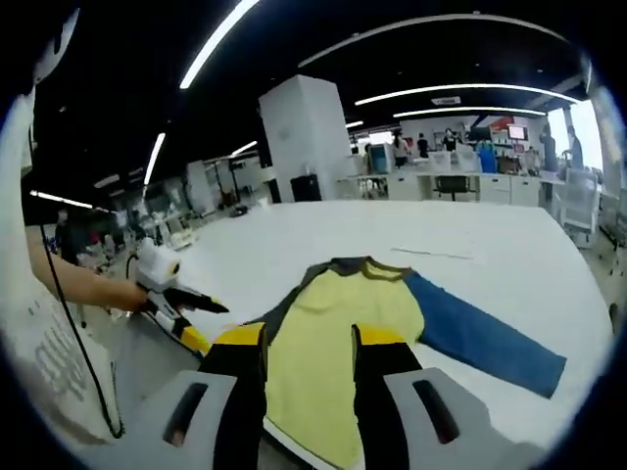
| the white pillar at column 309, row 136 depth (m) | 2.89 |
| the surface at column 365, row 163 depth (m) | 2.66 |
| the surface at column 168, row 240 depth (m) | 1.21 |
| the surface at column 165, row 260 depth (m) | 0.27 |
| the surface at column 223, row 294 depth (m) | 0.57 |
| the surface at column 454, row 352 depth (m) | 0.23 |
